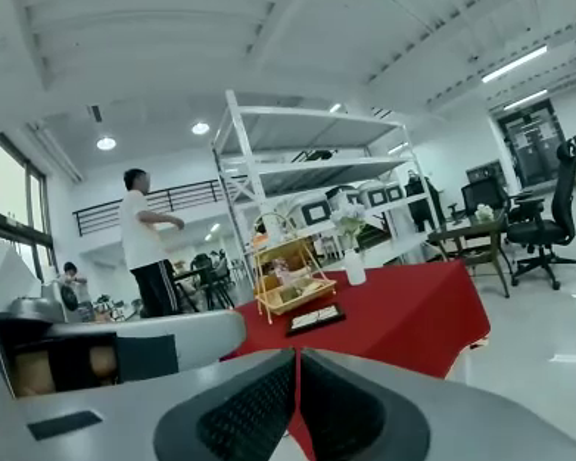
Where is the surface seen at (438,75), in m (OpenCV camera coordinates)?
(2.418, -2.601, 2.816)

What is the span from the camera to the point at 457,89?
3188mm

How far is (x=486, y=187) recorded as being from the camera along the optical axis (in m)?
2.133

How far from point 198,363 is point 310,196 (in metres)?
1.492

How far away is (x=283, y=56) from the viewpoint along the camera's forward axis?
2065mm

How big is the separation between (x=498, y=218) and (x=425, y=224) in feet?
3.831

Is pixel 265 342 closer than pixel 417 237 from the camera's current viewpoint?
Yes

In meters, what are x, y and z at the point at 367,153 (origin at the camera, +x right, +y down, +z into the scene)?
(1.011, -0.997, 2.691)

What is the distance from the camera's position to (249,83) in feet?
7.222

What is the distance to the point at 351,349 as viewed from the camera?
36.2 centimetres

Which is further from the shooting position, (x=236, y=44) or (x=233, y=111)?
(x=236, y=44)

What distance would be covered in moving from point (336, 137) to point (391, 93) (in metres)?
2.154

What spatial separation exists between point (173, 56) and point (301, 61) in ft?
4.415

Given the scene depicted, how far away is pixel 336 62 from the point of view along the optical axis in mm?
2341

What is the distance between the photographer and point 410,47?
2184 millimetres

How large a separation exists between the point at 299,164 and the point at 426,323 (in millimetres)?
1183

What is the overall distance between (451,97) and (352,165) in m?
3.687

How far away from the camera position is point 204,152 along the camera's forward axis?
242.99 inches

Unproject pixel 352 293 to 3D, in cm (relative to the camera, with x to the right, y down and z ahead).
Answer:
(20.6, 20.2, 67.3)

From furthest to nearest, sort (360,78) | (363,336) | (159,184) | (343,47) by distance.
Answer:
(159,184), (360,78), (343,47), (363,336)

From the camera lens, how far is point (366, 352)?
348 mm

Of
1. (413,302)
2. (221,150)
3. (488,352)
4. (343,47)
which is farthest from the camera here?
(343,47)

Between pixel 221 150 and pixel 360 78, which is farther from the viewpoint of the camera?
pixel 360 78
